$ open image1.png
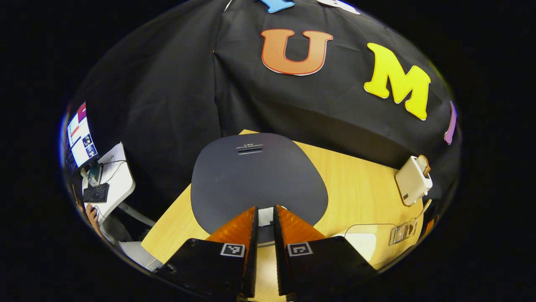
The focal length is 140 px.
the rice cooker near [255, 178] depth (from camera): 19.6 centimeters
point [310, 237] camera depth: 7.6 centimeters
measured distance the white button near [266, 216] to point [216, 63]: 77.6 centimeters
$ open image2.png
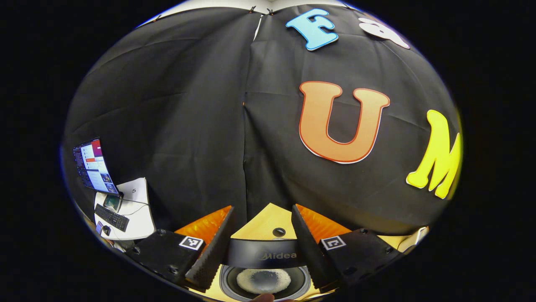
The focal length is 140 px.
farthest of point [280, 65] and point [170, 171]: point [170, 171]
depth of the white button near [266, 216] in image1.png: 13.4 centimeters
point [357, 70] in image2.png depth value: 28.1 centimeters
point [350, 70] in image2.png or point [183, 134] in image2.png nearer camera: point [350, 70] in image2.png
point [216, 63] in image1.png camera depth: 51.3 centimeters
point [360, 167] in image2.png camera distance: 35.0 centimeters
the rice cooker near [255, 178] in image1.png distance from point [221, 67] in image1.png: 67.9 centimeters
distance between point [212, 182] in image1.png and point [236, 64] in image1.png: 61.1 centimeters
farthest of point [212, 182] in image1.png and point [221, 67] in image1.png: point [221, 67] in image1.png
